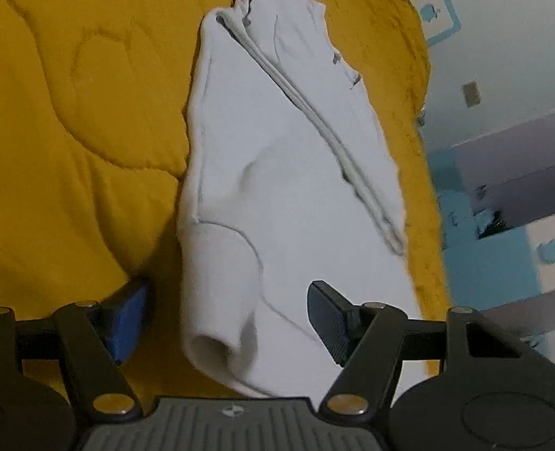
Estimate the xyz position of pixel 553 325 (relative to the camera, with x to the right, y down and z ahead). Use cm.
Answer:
(160.1, 60.0, 186.8)

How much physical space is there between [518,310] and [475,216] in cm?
81.0

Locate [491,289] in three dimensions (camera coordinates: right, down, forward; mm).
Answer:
(1140, 353, 1899)

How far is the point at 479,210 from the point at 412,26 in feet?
4.224

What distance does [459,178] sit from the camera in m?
2.443

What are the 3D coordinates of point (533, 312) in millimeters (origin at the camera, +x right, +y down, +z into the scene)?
(1380, 488, 1798)

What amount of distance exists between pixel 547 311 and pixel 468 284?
0.499m

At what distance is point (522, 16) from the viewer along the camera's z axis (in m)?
1.796

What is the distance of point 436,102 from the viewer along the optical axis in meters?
2.367

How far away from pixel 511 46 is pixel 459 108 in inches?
22.13

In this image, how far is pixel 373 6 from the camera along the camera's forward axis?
5.048 feet

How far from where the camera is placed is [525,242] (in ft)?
6.239

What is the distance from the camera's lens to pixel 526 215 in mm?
2389

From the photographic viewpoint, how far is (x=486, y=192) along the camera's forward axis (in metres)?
2.315

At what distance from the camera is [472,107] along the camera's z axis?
2356 mm

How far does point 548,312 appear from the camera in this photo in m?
1.787

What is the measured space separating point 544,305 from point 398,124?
136.6 centimetres
